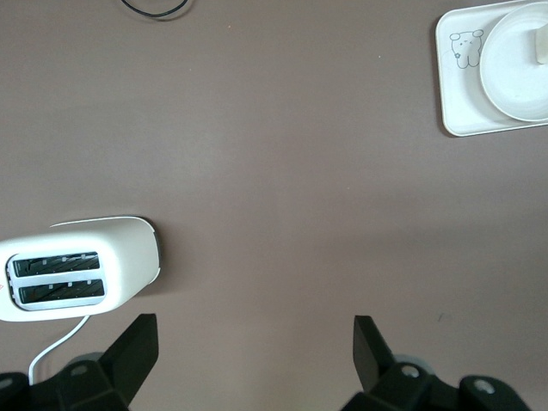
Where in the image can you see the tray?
column 454, row 95
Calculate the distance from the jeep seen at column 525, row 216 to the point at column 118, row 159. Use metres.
not in this picture
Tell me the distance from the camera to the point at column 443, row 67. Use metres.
0.59 m
